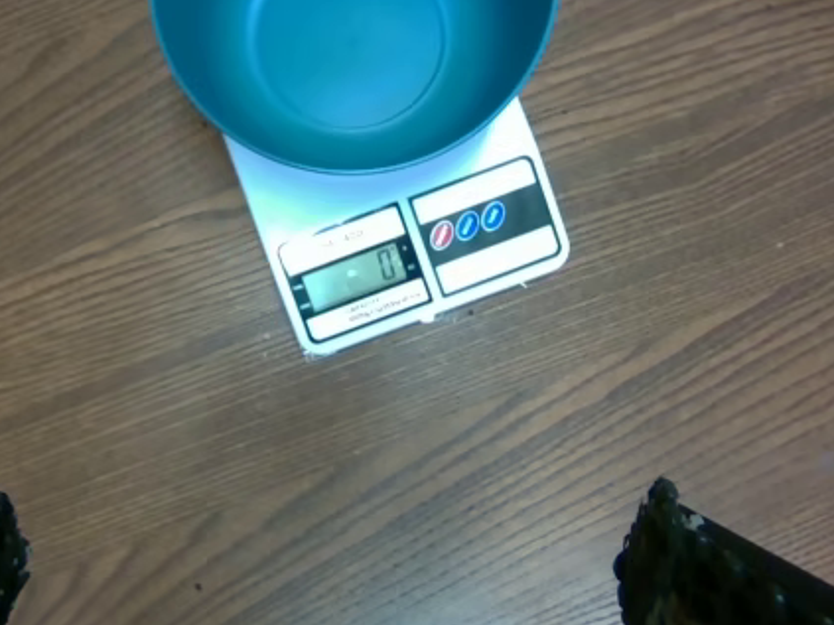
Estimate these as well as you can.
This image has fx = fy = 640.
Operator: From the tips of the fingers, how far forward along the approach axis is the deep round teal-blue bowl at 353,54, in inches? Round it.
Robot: 11 inches
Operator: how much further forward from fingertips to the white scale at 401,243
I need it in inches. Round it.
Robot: 10 inches
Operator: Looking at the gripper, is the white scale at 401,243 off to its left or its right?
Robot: Right
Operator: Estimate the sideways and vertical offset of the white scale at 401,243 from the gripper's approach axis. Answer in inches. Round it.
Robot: Right: 1 inch, down: 2 inches
